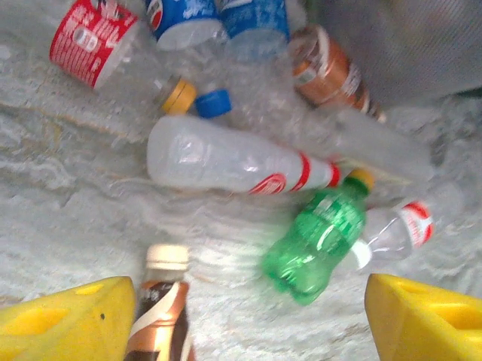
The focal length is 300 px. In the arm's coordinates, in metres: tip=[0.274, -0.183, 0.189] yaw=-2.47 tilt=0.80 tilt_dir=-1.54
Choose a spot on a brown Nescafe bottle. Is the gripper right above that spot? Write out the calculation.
Brown Nescafe bottle: at (160, 338)
Spot straight below the gripper: (137, 253)
Error right in the picture ≈ 0.009 m
Error up in the picture ≈ -0.054 m
Picture right, in the arm's axes = (cos(yaw), sin(yaw)) = (cos(-2.47), sin(-2.47)) = (-0.783, -0.622)
Picture up, in the arm's axes = (-sin(yaw), cos(yaw)) = (0.622, -0.783)
Move = error right · picture right + error up · picture up = 0.009 · (-0.783, -0.622) + (-0.054) · (0.622, -0.783) = (-0.041, 0.037) m
New position = tip + move = (0.274, -0.183) + (-0.041, 0.037) = (0.233, -0.146) m
Distance to move = √((-0.041)² + 0.037²) = 0.055 m
Lined up (within 0.02 m)? 0.055 ≥ 0.02, so no
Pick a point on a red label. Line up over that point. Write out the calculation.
Red label: at (86, 39)
Spot straight below the gripper: (137, 253)
Error right in the picture ≈ -0.051 m
Error up in the picture ≈ 0.136 m
Picture right, in the arm's axes = (cos(yaw), sin(yaw)) = (cos(-2.47), sin(-2.47)) = (-0.783, -0.622)
Picture up, in the arm's axes = (-sin(yaw), cos(yaw)) = (0.622, -0.783)
Move = error right · picture right + error up · picture up = -0.051 · (-0.783, -0.622) + 0.136 · (0.622, -0.783) = (0.125, -0.075) m
New position = tip + move = (0.274, -0.183) + (0.125, -0.075) = (0.399, -0.258) m
Distance to move = √(0.125² + (-0.075)²) = 0.146 m
Lined up to begin with (within 0.02 m)? 0.146 ≥ 0.02, so no
